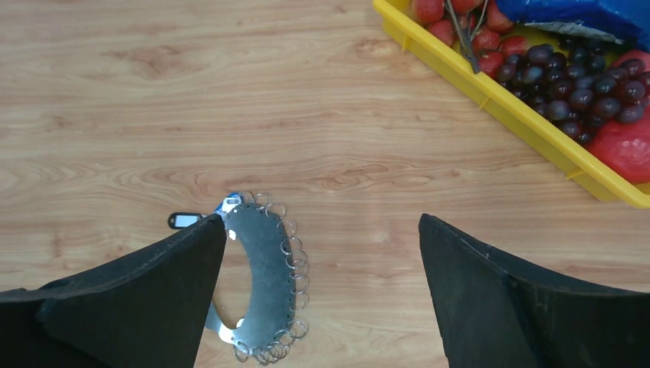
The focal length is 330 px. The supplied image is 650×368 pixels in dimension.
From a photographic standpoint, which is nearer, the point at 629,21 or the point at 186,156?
the point at 629,21

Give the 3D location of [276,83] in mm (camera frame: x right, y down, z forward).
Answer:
(-62, -136, 453)

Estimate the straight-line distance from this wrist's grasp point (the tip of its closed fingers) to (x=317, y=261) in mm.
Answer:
253

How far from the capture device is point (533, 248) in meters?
0.37

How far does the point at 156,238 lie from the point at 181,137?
0.14 metres

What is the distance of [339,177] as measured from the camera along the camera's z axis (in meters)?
0.41

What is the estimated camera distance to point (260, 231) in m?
0.40

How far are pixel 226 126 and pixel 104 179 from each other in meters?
0.18

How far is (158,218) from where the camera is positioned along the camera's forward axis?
0.42 m

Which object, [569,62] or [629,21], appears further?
[569,62]

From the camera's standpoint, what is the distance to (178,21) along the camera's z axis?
0.50 metres

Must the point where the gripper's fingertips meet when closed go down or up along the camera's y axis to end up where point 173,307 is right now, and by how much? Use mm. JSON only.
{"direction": "down", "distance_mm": 20}

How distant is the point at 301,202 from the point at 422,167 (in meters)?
0.15

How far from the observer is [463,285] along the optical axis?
0.331ft

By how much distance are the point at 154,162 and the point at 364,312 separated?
0.33 m

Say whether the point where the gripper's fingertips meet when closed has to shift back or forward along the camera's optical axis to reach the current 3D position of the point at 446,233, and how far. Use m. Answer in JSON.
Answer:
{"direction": "back", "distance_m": 0.034}

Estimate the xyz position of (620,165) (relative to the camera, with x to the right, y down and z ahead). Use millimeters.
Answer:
(298, -16, 325)

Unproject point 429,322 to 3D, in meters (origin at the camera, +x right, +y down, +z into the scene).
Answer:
(0.119, 0.155, 0.362)

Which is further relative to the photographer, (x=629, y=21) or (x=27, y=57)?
(x=27, y=57)

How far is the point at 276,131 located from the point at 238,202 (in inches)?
4.14

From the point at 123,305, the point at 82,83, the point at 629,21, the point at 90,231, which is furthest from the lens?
the point at 82,83

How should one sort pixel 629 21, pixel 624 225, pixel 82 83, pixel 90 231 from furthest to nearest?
pixel 82 83 → pixel 90 231 → pixel 624 225 → pixel 629 21

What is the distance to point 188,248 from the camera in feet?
0.36

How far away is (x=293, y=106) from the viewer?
0.44m

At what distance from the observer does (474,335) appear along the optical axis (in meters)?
0.09

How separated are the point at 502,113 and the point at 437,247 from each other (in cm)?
32.3

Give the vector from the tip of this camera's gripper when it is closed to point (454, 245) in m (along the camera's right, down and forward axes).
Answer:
(0.049, 0.003, -0.043)
